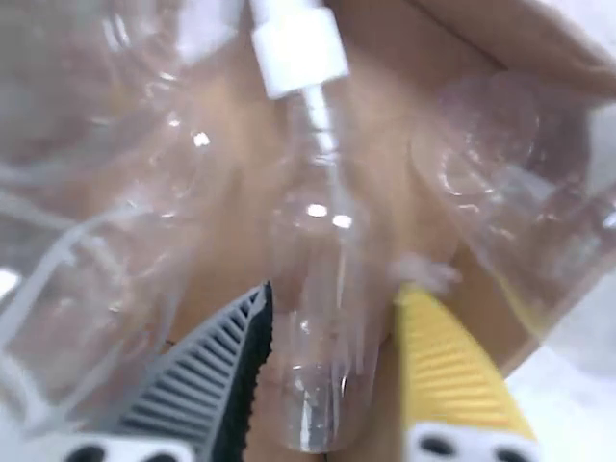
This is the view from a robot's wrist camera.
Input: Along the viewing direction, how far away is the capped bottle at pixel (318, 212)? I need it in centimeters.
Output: 14
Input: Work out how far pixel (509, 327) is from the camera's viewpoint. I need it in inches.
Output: 5
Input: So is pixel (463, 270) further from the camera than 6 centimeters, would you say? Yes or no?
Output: Yes.
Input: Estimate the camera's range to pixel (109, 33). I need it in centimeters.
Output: 13
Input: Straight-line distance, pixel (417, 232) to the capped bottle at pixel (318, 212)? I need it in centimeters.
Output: 4
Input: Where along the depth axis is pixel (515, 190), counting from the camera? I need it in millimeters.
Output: 140
